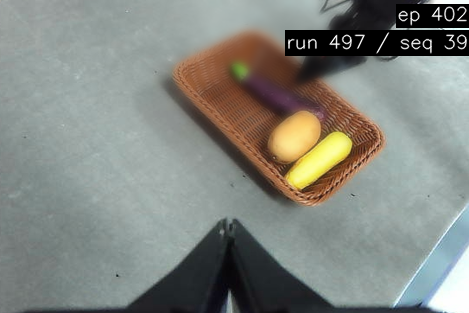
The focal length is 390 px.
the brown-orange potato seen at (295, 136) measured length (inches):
3.5
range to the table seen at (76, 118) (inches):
23.2
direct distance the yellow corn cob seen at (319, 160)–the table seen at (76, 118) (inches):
14.2
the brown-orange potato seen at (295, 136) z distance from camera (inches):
21.7
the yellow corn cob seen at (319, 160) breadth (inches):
1.5
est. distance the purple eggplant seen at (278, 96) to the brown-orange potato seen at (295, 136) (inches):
3.7
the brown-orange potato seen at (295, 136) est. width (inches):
2.2
